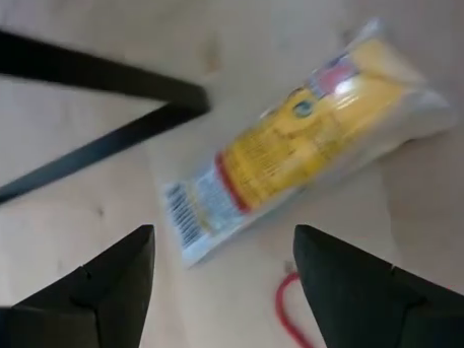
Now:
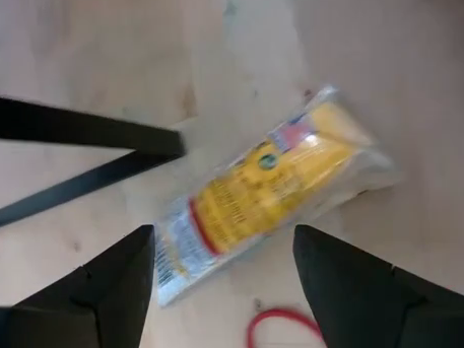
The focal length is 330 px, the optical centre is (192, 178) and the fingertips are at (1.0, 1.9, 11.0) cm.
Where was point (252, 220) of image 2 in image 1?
[285, 172]
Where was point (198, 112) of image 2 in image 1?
[223, 64]
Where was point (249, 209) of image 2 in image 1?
[281, 161]
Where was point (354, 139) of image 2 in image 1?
[403, 78]
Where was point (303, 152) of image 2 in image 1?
[342, 96]
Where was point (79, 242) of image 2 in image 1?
[103, 208]
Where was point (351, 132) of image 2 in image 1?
[399, 70]
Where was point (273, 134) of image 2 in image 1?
[308, 79]
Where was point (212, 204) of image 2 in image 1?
[241, 158]
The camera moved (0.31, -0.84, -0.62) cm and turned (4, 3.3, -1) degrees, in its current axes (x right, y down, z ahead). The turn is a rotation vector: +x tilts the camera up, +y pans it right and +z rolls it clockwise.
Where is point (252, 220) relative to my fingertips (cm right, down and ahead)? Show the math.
In image 1: (285, 172)
Lens distortion: small
With the camera's turn undone = (285, 172) rotated by (-4, -3.3, 1) degrees = (265, 196)
Shift in y = 196 - 220 = -24 px
Pixels from centre = 196 - 178 = 18 px
Depth = (focal length * move down - pixels from centre * move ahead) / shift = (330 * (-0.84) - 18 * (-0.62)) / (-24) = (-277.2 - (-11.16)) / (-24) = -266.04 / (-24) = 11.1 cm
Right of the camera = (x - centre x) * depth / focal length = (252 - 192) * 11.1 / 330 = 2.0 cm
Down from the camera = (y - centre y) * depth / focal length = (220 - 178) * 11.1 / 330 = 1.4 cm
From the fingertips = (right, down, depth) - fingertips = (2.0, 1.4, 11.1) - (1.0, 1.9, 11.0) = (1.0, -0.5, 0.1) cm
Between the fingers? yes
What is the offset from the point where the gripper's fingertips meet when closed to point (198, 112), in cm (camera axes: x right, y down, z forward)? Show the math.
In image 1: (223, 64)
Lens distortion: small
With the camera's turn undone = (223, 64) rotated by (-4, -3.3, 1) degrees = (205, 90)
Shift in y = 90 - 112 = -22 px
Pixels from centre = 90 - 178 = -88 px
Depth = (focal length * move down - pixels from centre * move ahead) / shift = (330 * (-0.84) - (-88) * (-0.62)) / (-22) = (-277.2 - 54.56) / (-22) = -331.76 / (-22) = 15.1 cm
Right of the camera = (x - centre x) * depth / focal length = (198 - 192) * 15.1 / 330 = 0.3 cm
Down from the camera = (y - centre y) * depth / focal length = (112 - 178) * 15.1 / 330 = -3.0 cm
From the fingertips = (right, down, depth) - fingertips = (0.3, -3.0, 15.1) - (1.0, 1.9, 11.0) = (-0.7, -4.9, 4.1) cm
Between the fingers? no
